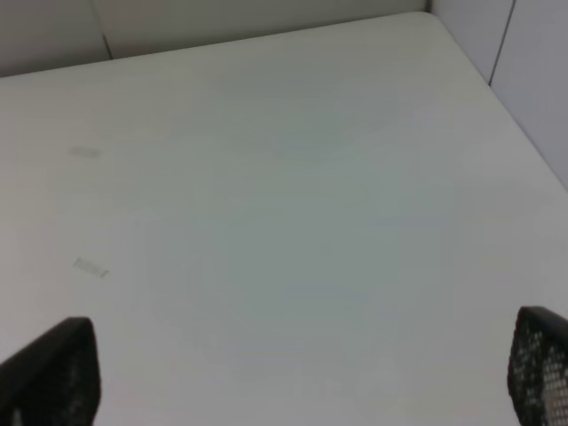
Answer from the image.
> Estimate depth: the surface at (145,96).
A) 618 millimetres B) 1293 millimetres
A
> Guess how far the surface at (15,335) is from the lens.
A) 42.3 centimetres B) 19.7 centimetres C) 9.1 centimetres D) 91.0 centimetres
A
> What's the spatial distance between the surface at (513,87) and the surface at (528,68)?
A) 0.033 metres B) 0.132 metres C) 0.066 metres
A
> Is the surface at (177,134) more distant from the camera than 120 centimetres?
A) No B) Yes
A
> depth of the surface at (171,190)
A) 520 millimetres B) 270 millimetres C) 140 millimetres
A
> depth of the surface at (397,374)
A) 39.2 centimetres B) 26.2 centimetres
A
